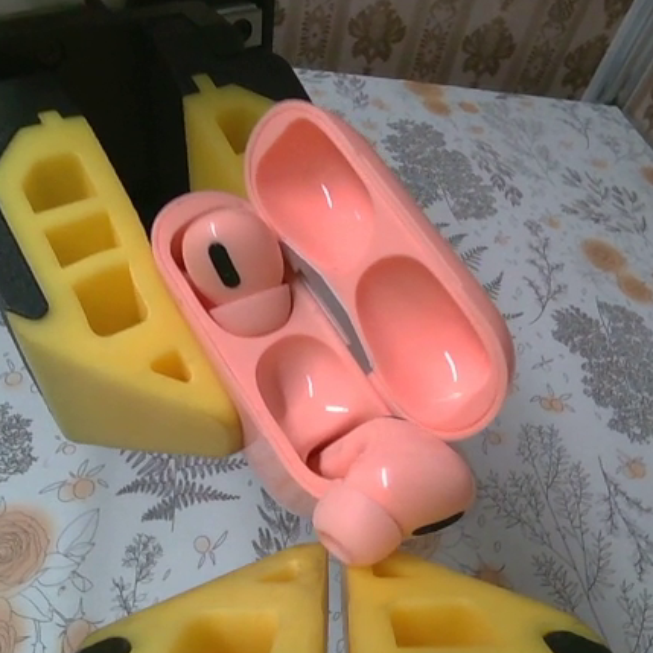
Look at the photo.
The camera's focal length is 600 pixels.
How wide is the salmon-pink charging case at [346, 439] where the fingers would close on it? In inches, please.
1.6 in, roughly.
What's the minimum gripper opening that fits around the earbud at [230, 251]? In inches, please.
Approximately 0.6 in.
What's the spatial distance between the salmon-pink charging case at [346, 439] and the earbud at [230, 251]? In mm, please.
They're about 33 mm apart.
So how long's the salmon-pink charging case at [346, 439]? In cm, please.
It measures roughly 6.5 cm.
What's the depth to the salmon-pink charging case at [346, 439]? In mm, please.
The salmon-pink charging case at [346, 439] sits about 89 mm away.
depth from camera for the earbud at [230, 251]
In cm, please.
I'd say 9.0 cm.
